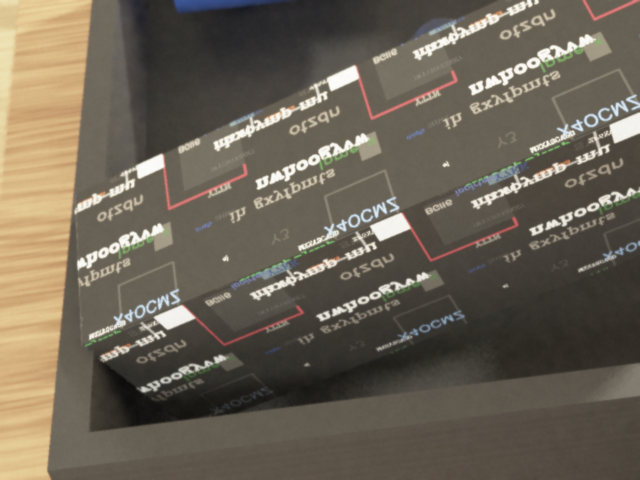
What depth would a depth sensor at the camera report for the spot at pixel column 522, row 226?
305 mm.
What distance separates the spot at pixel column 338, row 113 from the camera?
319 mm.
Give me the range from the camera to the spot at pixel column 375, row 389.
384 mm.
